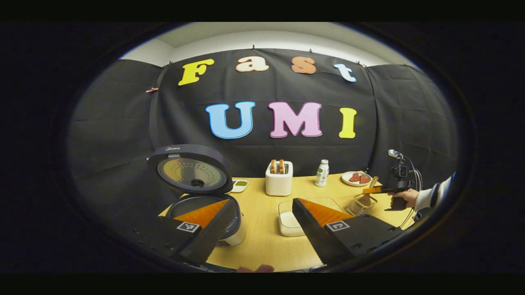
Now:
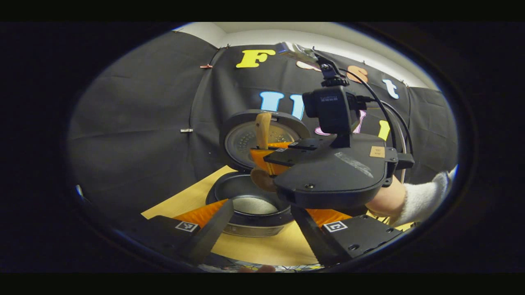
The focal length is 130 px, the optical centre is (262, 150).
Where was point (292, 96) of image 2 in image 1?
[237, 105]
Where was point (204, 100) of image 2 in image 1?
[159, 125]
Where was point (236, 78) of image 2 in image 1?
[180, 96]
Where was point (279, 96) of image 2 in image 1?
[225, 107]
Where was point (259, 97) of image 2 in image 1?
[205, 113]
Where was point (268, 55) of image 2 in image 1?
[207, 66]
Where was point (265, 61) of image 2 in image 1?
[205, 73]
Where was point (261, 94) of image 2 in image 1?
[207, 109]
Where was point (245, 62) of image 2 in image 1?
[186, 77]
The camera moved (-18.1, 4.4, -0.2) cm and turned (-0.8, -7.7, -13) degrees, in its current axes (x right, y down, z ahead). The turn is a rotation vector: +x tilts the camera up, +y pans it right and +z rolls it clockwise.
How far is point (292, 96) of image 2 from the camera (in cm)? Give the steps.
Same point in image 1: (237, 105)
Lens distortion: too large to triangulate
Depth ~ 79.9 cm
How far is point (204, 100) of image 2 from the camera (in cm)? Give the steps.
Same point in image 1: (159, 125)
Lens distortion: too large to triangulate
Depth ~ 89.4 cm
